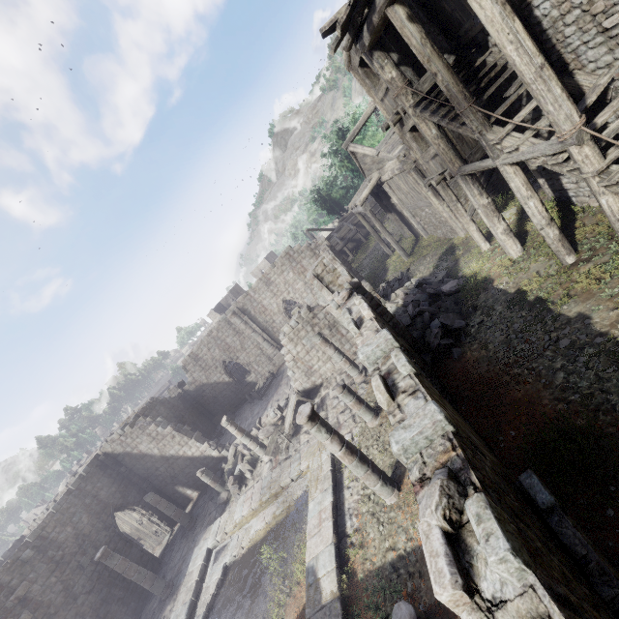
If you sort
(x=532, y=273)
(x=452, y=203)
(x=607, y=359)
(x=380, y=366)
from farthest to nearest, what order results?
(x=452, y=203) > (x=532, y=273) > (x=607, y=359) > (x=380, y=366)

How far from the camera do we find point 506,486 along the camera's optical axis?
3848mm

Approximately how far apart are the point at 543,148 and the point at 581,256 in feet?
13.7

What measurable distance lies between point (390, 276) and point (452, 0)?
15987mm

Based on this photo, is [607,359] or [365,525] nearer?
[607,359]

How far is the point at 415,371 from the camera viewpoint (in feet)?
16.9

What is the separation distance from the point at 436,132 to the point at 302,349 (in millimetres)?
12385

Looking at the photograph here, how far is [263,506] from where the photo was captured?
14055mm

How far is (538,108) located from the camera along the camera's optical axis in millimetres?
9086

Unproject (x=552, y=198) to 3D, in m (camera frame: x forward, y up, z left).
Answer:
(11.30, 4.04, -8.88)

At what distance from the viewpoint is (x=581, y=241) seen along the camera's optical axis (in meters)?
9.56

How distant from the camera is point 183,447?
66.4 ft

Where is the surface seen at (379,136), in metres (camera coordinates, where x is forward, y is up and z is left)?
(29.64, 16.53, -6.72)

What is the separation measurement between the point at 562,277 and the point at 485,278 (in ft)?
11.1

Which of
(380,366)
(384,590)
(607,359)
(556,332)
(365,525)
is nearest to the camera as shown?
(380,366)

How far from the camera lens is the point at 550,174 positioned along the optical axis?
10.6 metres

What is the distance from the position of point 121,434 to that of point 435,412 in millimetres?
22144

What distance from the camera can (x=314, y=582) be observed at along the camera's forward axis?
870 centimetres

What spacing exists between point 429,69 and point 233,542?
63.8ft

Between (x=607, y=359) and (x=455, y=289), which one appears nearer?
(x=607, y=359)

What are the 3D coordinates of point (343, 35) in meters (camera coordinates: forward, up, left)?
(8.96, 7.94, -0.99)

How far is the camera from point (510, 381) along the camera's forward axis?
832cm

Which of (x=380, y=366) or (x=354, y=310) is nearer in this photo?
(x=380, y=366)
